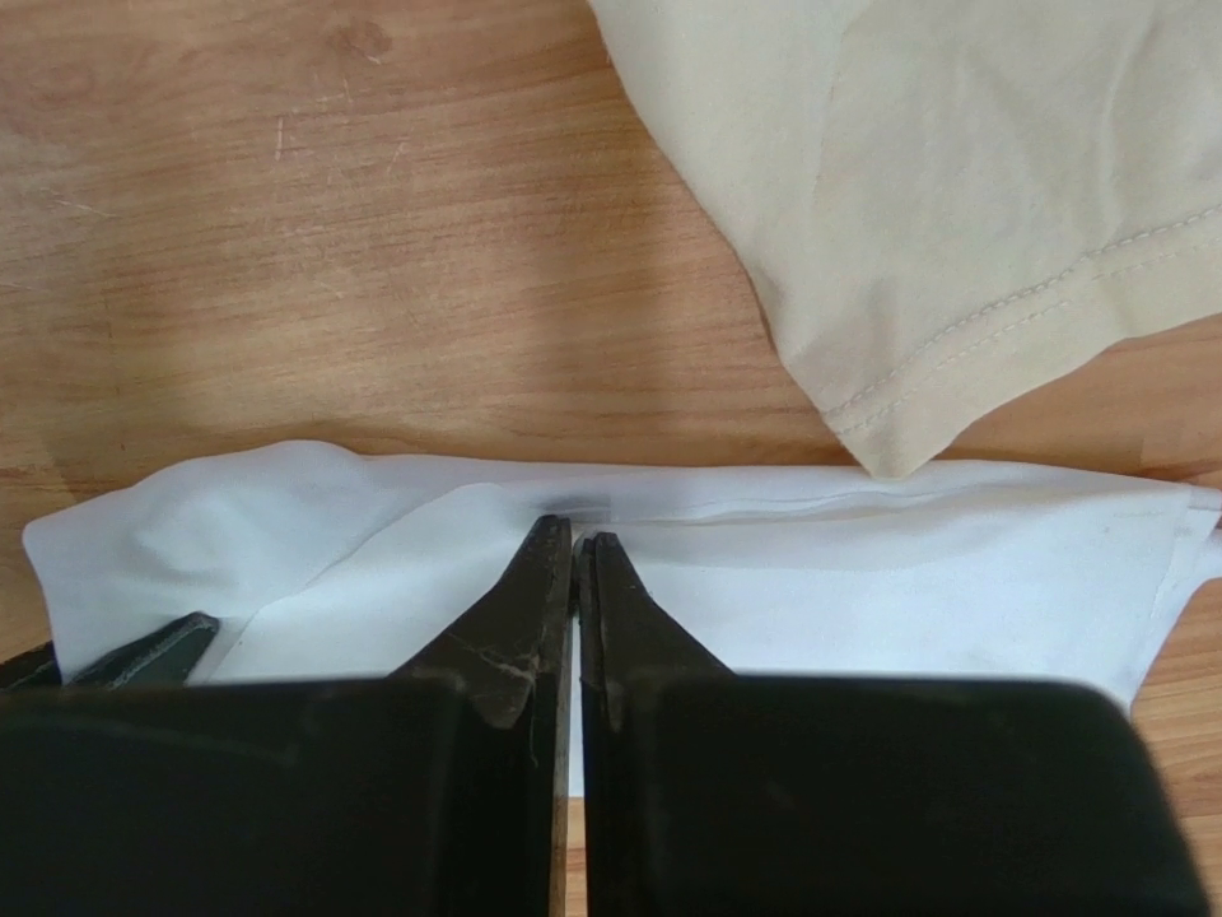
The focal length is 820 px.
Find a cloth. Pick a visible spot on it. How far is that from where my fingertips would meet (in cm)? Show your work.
Where the fingertips would meet: pixel (581, 550), depth ≈ 14.9 cm
Cloth: pixel (983, 568), depth ≈ 16.3 cm
Ahead = object depth − fingertip depth = 16.3 − 14.9 = 1.4 cm
Right of the fingertips ≈ 8.0 cm
Down from the fingertips ≈ 0.5 cm
Straight-line distance = √(ahead² + right² + down²) = √(1.4² + 8.0² + 0.5²) = 8.1 cm
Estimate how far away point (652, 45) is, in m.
0.113
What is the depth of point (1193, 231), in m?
0.126
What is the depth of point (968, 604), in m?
0.169
